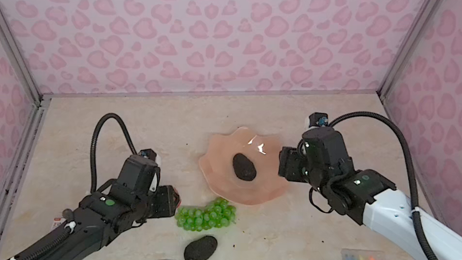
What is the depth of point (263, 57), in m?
1.16
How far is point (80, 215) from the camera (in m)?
0.58
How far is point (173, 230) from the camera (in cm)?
92.7
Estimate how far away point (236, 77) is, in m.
1.22
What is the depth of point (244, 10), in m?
1.04
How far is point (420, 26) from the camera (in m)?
1.04
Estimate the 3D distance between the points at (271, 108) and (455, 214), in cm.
57.5
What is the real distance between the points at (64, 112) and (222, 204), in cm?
61.5
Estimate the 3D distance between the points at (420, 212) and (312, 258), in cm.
41.1
